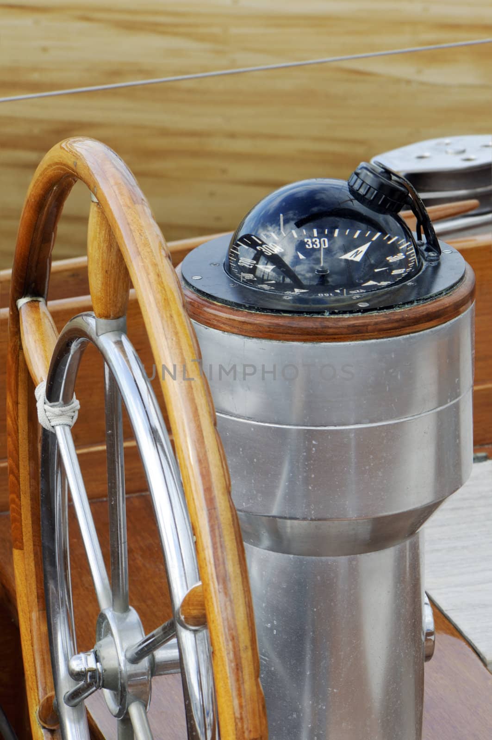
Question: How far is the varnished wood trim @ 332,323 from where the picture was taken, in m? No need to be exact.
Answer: Close to 1.00 metres.

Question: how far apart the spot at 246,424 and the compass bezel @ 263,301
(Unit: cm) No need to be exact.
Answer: It's about 10 centimetres.

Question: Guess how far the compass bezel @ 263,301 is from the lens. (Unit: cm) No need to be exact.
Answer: About 103 centimetres from the camera.

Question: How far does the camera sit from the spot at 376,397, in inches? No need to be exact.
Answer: 40 inches or so.

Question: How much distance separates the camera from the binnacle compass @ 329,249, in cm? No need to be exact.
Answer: It's 106 centimetres away.

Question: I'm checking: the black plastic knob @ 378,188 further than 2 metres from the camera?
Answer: no

